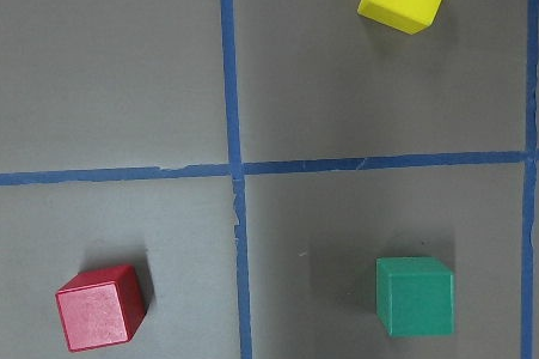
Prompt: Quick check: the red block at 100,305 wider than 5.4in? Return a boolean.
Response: False

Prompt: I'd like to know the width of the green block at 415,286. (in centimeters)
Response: Close to 6.0cm.

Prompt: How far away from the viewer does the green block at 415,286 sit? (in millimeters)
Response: Depth: 425mm.

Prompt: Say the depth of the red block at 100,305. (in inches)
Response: Depth: 16.5in.

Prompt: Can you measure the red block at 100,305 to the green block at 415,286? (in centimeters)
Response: I'd say 24.0cm.

